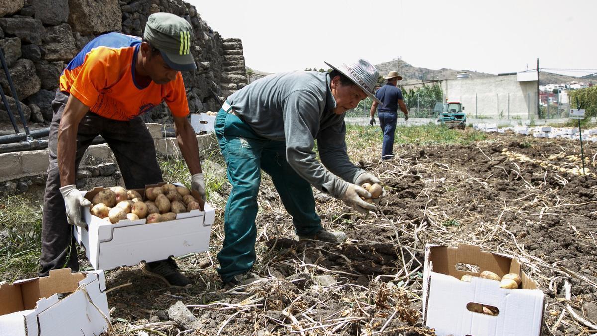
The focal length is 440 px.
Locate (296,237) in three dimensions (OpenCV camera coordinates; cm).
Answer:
(-2, 60, 386)

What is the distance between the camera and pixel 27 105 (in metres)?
4.97

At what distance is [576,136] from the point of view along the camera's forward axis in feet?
41.2

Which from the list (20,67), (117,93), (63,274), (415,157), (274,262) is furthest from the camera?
(415,157)

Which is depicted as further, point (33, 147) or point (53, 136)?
point (33, 147)

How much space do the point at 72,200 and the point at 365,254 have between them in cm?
206

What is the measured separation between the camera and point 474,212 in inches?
182

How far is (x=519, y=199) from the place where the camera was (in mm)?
4930

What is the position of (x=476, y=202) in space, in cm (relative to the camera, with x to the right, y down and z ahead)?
(196, 38, 487)

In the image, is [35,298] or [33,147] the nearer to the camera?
[35,298]

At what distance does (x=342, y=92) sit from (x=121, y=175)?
2.74m

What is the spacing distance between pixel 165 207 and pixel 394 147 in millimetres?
7840

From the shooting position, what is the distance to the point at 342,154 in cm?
348

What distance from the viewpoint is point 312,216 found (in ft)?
12.2

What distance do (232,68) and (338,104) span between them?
8.58m

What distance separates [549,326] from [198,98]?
778 cm

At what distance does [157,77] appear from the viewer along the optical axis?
269 centimetres

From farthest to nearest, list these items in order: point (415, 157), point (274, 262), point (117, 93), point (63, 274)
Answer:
point (415, 157) → point (274, 262) → point (117, 93) → point (63, 274)

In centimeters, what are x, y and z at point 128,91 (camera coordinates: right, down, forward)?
(-106, -47, 276)

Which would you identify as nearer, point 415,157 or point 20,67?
point 20,67

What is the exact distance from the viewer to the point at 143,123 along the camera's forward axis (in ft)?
10.5

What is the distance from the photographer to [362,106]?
28609mm

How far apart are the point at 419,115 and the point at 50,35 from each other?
25.7 metres
